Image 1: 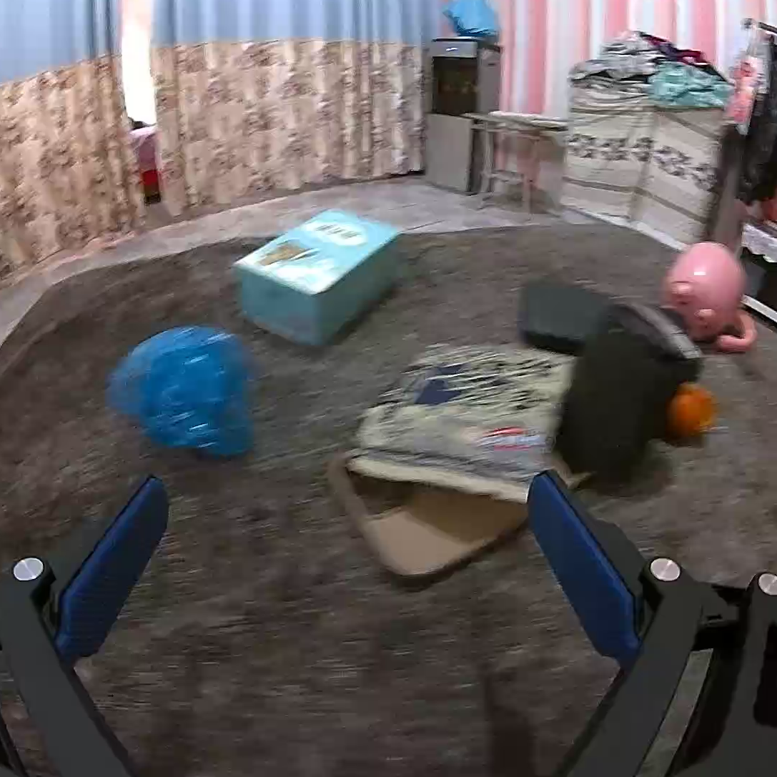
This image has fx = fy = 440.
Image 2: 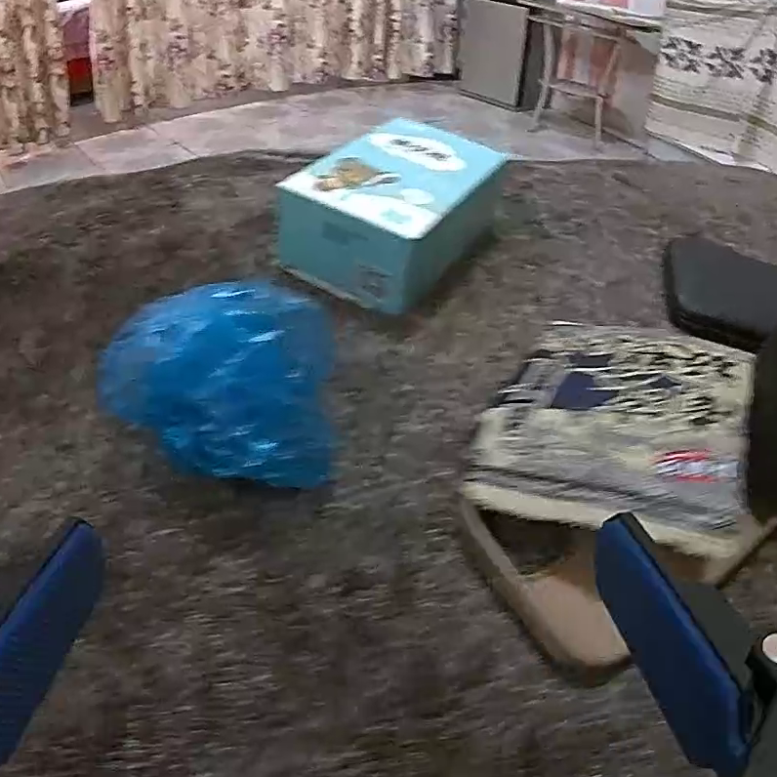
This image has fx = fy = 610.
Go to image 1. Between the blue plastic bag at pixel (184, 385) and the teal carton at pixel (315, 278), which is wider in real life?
The teal carton
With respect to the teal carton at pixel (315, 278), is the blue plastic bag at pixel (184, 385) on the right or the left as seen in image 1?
Left
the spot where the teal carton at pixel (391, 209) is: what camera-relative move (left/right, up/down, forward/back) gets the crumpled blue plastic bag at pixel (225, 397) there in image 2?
Right: 5.2 cm / up: 7.3 cm / forward: 8.7 cm
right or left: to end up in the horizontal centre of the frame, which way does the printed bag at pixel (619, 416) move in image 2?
Left
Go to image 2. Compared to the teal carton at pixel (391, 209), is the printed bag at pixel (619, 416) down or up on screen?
Down
